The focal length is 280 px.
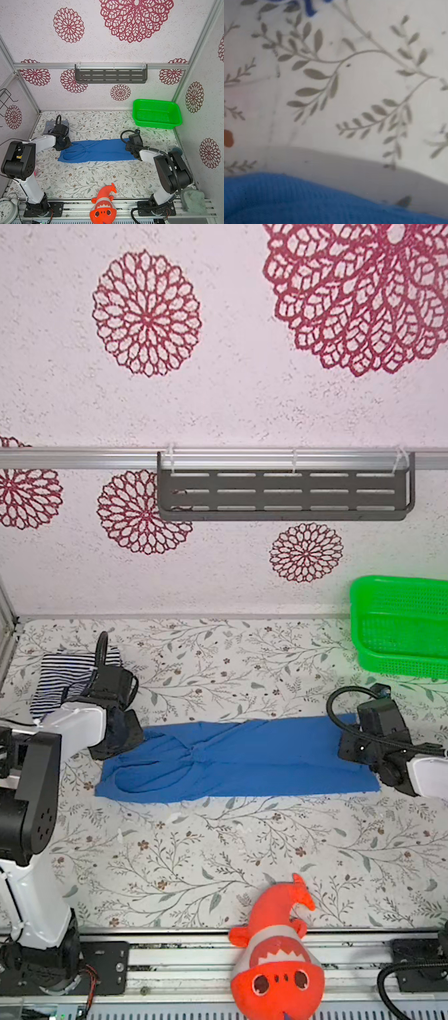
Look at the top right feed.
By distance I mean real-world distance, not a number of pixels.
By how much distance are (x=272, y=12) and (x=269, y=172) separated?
0.053m

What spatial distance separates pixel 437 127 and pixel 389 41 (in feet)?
0.124

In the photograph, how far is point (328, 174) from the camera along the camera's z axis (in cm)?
11.2

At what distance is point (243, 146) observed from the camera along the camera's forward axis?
0.096m

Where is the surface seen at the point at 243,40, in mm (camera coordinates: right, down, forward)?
(-32, -23, 91)

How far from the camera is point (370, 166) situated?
11.9cm

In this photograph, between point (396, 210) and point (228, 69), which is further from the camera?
point (396, 210)

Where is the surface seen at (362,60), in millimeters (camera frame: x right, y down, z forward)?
(8, -18, 112)

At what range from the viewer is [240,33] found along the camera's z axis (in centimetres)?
9.1

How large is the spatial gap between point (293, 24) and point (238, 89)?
0.098 feet

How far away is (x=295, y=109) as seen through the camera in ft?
0.338

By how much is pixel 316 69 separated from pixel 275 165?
0.119 feet

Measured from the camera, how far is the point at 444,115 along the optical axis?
130 mm

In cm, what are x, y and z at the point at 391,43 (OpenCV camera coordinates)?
(1.9, -2.5, 11.6)

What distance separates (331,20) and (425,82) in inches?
1.74

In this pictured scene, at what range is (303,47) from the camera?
101 mm

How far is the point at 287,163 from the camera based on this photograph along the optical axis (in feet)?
0.342

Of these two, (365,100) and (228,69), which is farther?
(365,100)

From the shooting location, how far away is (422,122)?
126 mm
